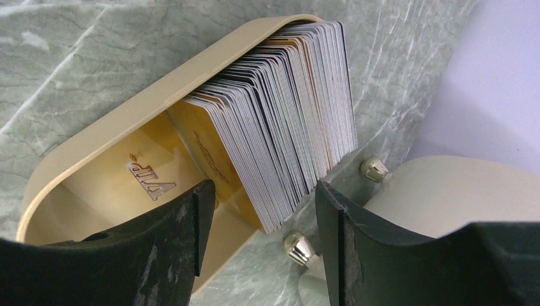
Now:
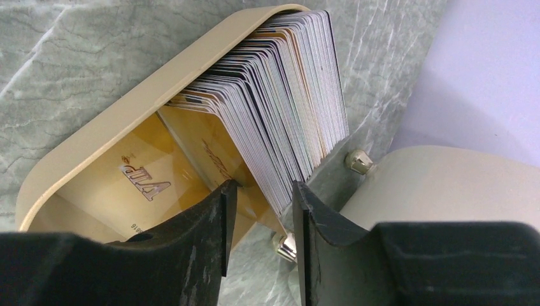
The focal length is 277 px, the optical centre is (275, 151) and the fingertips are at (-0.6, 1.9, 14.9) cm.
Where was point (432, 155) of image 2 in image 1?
[450, 166]
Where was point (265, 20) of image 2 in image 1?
[278, 29]
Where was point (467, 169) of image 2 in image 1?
[487, 181]
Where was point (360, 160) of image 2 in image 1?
[376, 168]
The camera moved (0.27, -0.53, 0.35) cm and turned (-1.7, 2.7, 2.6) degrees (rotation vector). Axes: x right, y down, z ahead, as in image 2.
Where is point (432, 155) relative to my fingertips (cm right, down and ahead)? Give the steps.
Same point in image 1: (450, 166)
Lens distortion: small
With the camera's turn undone = (450, 166) rotated by (1.7, -2.7, -2.6) degrees = (432, 150)
Disparity in y = 150 - 155 = -5 px, too small to triangulate
Depth ~ 25.5 cm
Right of the camera ~ 14.6 cm
Down from the camera ~ 0.4 cm
From the fingertips = (right, down, depth) - fingertips = (14.6, 0.4, 25.5) - (-0.6, 1.9, 14.9) = (15.2, -1.5, 10.6) cm
Between the fingers? no
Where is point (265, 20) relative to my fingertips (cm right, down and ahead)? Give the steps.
Same point in image 1: (278, 29)
Lens distortion: small
With the camera's turn undone = (278, 29) rotated by (1.7, -2.7, -2.6) degrees = (259, 19)
Disparity in x = 259 - 265 = -6 px, too small to triangulate
Depth ~ 14.7 cm
Right of the camera = (x - centre x) * depth / focal length = (265 - 275) * 14.7 / 277 = -0.5 cm
Down from the camera = (y - centre y) * depth / focal length = (20 - 151) * 14.7 / 277 = -7.0 cm
From the fingertips = (right, down, depth) - fingertips = (-0.5, -7.0, 14.7) - (-0.6, 1.9, 14.9) = (0.1, -8.9, -0.2) cm
Between the fingers? no
